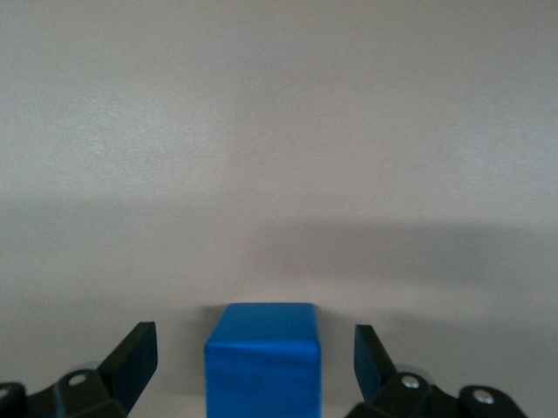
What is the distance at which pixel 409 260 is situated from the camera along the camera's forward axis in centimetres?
18.2

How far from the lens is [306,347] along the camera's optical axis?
5.59 inches

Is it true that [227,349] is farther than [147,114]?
No

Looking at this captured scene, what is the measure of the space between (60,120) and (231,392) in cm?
16.8

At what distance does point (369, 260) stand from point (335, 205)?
36 mm

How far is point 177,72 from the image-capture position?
7.09 inches

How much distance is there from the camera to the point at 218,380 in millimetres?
140

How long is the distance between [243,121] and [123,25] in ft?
0.27

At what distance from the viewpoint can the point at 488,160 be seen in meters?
0.18

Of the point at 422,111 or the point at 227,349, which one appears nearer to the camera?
the point at 227,349

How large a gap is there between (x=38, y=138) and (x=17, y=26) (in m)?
0.06

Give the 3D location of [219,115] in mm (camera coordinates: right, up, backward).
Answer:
(-33, 51, -181)

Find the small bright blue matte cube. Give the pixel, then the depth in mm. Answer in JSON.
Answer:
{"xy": [262, 359], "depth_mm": 140}

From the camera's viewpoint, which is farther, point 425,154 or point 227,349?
point 425,154

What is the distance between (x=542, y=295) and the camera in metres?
0.18

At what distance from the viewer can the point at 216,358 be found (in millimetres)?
140

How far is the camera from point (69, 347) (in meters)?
0.19

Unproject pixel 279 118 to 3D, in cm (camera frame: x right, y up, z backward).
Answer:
(-0.1, 4.9, -17.9)
